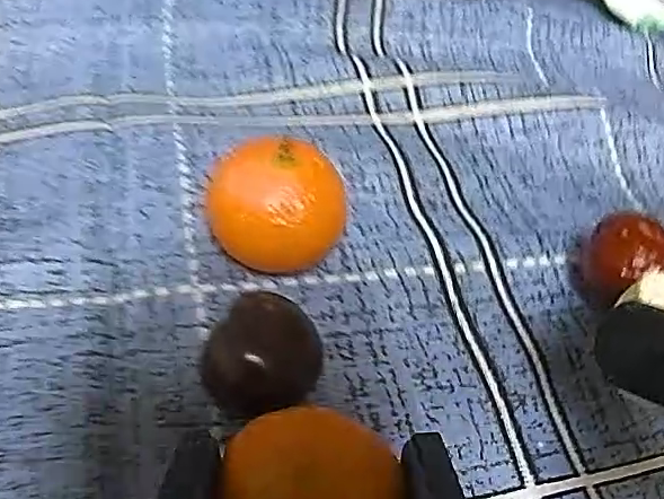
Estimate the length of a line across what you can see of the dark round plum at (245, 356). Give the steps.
Actual size: about 2.7 cm
Edges: (200, 370), (318, 334)
Size in the image = sqrt((318 - 200)^2 + (370 - 334)^2) = 123 px
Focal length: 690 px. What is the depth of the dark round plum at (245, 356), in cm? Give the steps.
Distance = focal length * actual size / size in the image = 690 * 2.7 / 123 = 15.1 cm
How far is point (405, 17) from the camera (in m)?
0.28
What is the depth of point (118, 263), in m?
0.18
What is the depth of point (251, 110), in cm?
23.1
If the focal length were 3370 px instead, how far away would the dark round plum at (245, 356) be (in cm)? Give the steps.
Distance = focal length * actual size / size in the image = 3370 * 2.7 / 123 = 74.0 cm
